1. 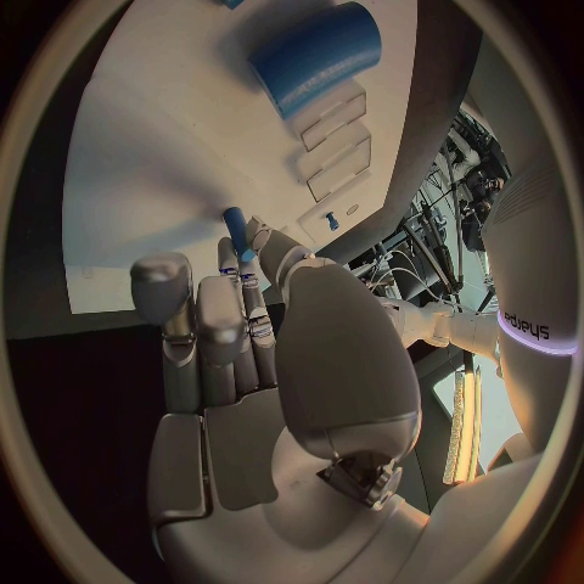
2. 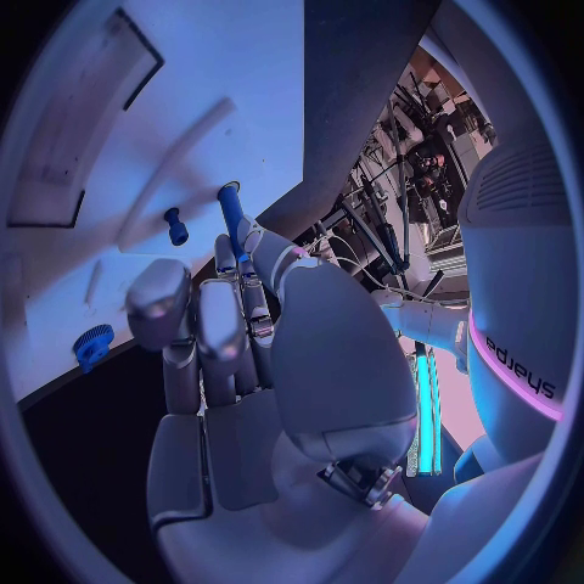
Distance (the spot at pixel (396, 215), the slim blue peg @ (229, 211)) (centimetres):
322.4
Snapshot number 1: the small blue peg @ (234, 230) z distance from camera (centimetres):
12.3
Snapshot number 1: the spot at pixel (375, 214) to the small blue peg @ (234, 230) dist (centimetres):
35.2
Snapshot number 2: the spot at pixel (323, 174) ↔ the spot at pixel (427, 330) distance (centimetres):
40.6
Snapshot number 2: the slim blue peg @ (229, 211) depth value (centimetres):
12.1
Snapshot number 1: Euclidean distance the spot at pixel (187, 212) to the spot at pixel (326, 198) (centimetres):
16.3
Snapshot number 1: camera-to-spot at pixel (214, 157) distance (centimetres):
9.0
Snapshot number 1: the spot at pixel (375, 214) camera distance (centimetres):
34.3
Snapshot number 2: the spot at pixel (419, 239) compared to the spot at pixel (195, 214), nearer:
spot at pixel (195, 214)
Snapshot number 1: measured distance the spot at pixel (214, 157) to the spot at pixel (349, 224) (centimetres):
27.7
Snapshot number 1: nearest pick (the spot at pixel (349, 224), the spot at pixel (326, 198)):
spot at pixel (326, 198)
